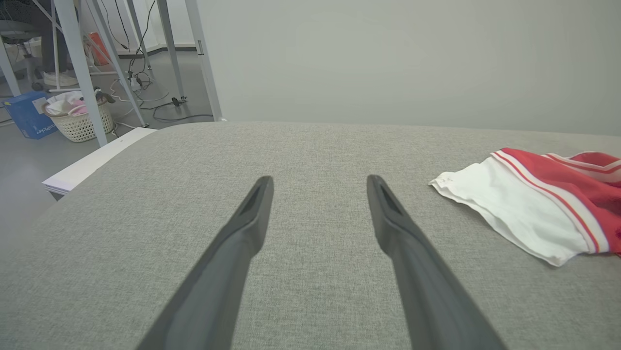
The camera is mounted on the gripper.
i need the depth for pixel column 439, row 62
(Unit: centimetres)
53.7 cm

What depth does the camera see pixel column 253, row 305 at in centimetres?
17.2 cm

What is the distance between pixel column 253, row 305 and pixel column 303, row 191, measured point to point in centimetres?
12.3 cm

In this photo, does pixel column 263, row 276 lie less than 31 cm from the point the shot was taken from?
yes

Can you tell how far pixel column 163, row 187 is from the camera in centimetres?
27.9 cm

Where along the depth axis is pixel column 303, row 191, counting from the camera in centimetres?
26.3 cm

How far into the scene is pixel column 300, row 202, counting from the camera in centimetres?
25.0 cm

